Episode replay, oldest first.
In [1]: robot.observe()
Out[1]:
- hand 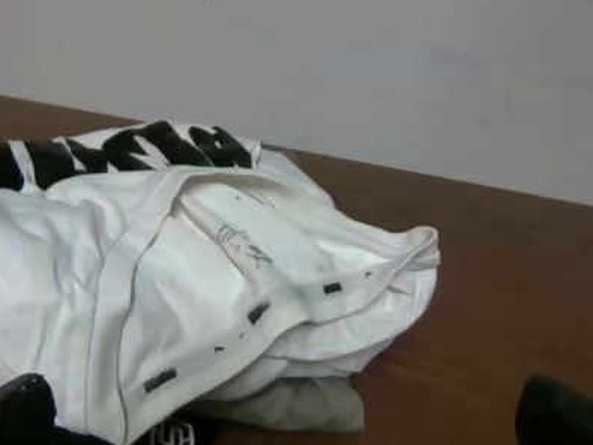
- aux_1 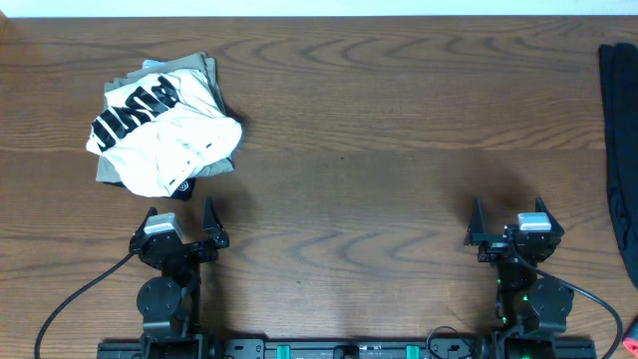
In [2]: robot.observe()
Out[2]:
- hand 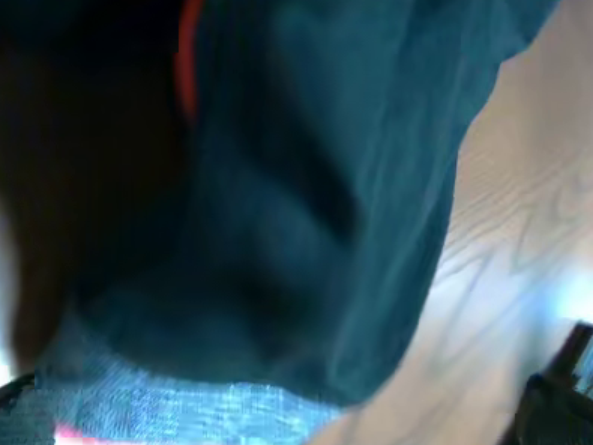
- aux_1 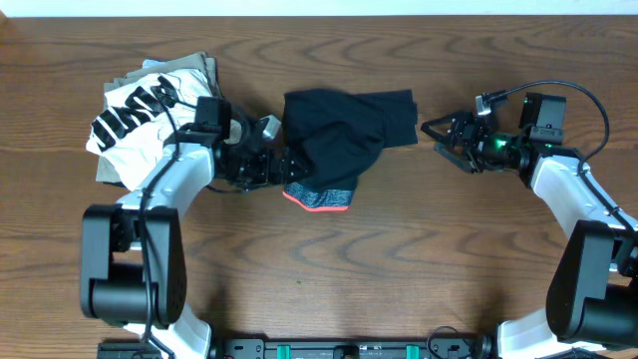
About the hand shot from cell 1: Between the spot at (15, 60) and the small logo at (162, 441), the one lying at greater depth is the spot at (15, 60).
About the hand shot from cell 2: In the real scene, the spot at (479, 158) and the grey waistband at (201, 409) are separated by 271 mm, point to point.
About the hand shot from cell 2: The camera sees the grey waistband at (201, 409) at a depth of 116 mm.
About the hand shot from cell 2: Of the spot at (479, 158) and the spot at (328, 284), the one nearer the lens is the spot at (328, 284).
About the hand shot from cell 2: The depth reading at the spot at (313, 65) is 101 mm.
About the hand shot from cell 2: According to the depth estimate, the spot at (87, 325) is 99 mm from the camera.
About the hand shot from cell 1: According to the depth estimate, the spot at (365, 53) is 564 mm from the camera.
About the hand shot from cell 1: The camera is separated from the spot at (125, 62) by 610 mm.
